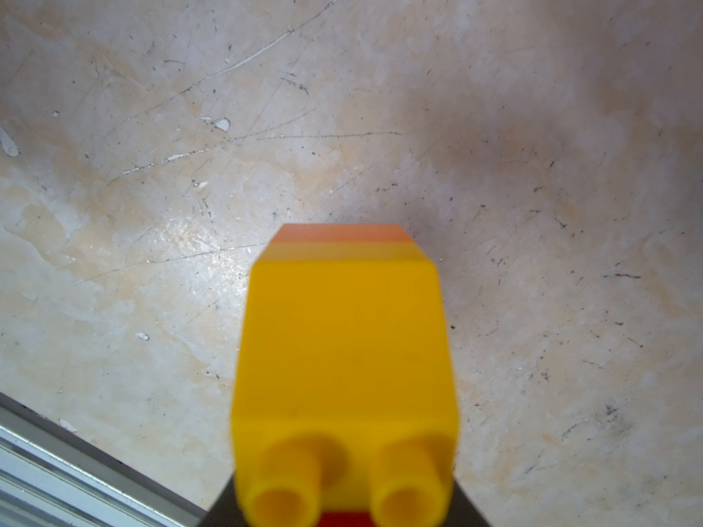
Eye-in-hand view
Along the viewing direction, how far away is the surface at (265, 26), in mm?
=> 146
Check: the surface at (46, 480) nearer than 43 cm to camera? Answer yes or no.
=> yes
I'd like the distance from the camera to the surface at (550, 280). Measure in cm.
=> 20.8
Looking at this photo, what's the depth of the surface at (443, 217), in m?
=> 0.187
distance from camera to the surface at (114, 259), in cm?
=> 17.7
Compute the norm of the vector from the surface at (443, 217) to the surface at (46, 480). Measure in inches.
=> 14.1
